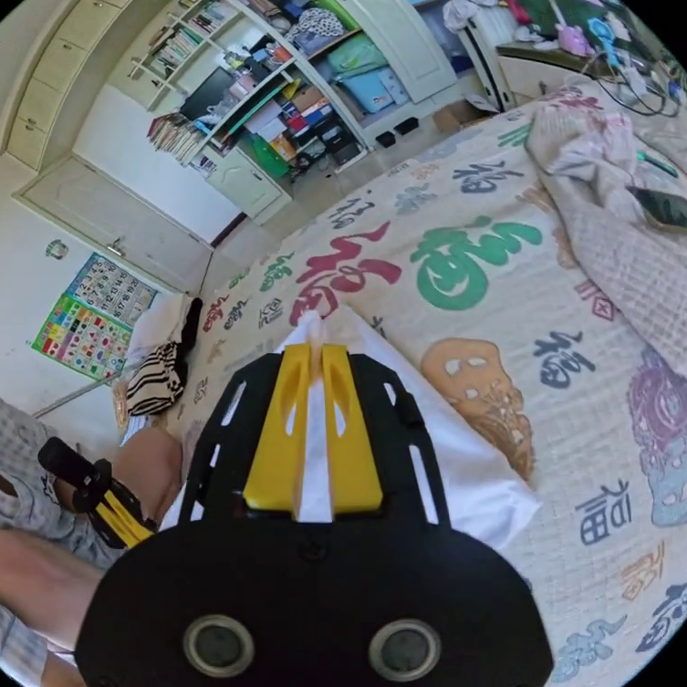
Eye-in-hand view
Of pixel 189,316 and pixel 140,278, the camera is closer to pixel 189,316.
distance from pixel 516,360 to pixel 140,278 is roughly 261.1 centimeters
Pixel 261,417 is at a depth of 7.8 centimeters.
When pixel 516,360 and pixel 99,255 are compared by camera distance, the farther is pixel 99,255.
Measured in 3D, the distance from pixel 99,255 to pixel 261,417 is 260.9 centimeters.
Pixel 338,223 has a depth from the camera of 54.1 centimeters.
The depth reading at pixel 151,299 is 184.8 centimeters.
